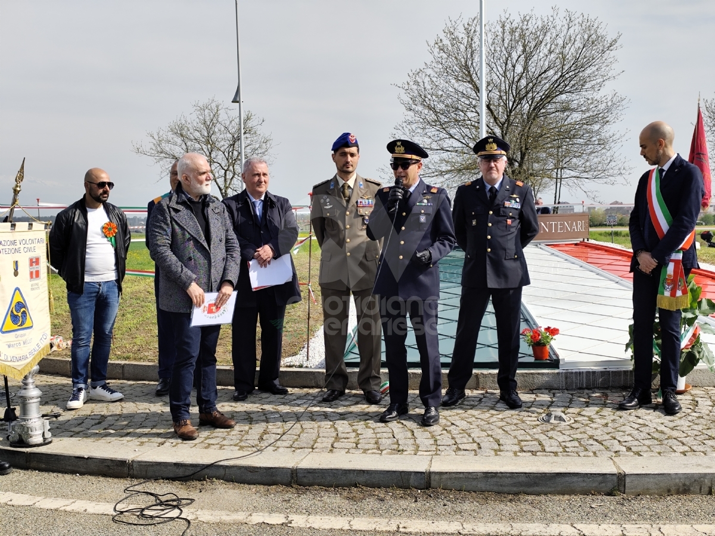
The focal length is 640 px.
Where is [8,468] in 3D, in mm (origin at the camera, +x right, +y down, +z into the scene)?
(-2443, 1404, 4477)

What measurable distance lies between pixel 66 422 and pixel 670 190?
5.27m

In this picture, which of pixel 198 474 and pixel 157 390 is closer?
pixel 198 474

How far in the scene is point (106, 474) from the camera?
439cm

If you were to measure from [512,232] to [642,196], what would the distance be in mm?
1116

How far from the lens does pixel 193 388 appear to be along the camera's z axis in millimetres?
6168

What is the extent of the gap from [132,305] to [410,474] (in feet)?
22.8

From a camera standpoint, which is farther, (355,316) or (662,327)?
(355,316)

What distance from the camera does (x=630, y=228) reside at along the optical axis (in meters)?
5.44

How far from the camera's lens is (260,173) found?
19.2ft

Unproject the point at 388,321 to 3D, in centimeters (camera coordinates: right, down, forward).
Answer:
(25, 44, 522)

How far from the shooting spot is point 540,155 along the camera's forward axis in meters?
28.6

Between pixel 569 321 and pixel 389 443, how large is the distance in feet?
13.1

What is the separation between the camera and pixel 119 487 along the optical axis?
4.18 metres

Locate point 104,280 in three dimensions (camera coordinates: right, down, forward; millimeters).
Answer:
(-2341, 119, 5918)

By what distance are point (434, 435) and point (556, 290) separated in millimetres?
5772

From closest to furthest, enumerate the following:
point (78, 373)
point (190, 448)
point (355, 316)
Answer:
point (190, 448) → point (78, 373) → point (355, 316)

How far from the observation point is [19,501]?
3953 mm

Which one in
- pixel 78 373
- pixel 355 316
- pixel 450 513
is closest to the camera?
pixel 450 513

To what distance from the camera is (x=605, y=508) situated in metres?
3.70

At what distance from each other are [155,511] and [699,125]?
602 cm

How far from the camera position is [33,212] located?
1185 centimetres

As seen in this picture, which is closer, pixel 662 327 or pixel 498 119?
pixel 662 327
